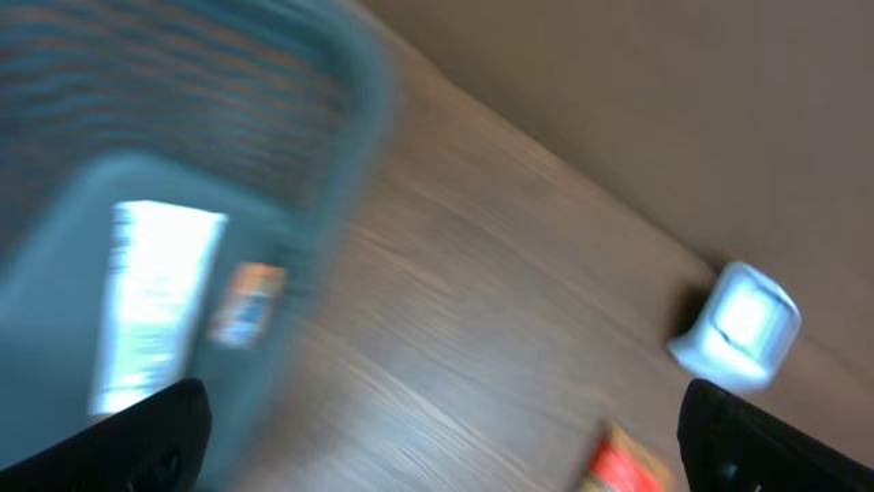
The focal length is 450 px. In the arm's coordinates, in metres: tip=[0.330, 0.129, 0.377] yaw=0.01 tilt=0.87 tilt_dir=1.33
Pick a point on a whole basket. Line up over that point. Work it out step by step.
Whole basket: pixel (238, 88)
Spot straight below the gripper: (326, 415)
Offset right in the picture: about -0.094 m
Offset up in the picture: about 0.215 m
Picture right, in the arm's axes = (cos(yaw), sin(yaw)) = (cos(0.01), sin(0.01)) = (1.000, 0.010)
Picture up, in the arm's axes = (-sin(yaw), cos(yaw)) = (-0.010, 1.000)
Move = offset right * picture right + offset up * picture up = -0.094 * (1.000, 0.010) + 0.215 * (-0.010, 1.000) = (-0.096, 0.214) m
Target = tip + move = (0.330, 0.129) + (-0.096, 0.214) = (0.234, 0.343) m
Length of the move = sqrt((-0.096)^2 + 0.214^2) = 0.235 m
Lined up before the move (within 0.02 m)? 0.235 >= 0.02, so no
